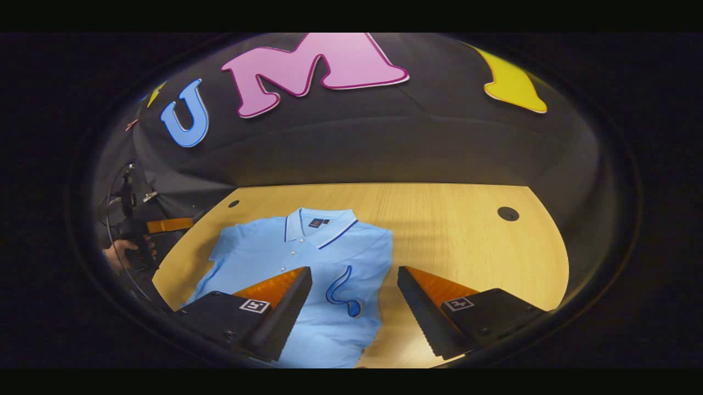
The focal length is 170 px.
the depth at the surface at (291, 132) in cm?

33.7

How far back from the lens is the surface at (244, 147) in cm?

38.3

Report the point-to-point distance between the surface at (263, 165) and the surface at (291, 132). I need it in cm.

18.8

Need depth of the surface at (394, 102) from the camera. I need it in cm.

23.6

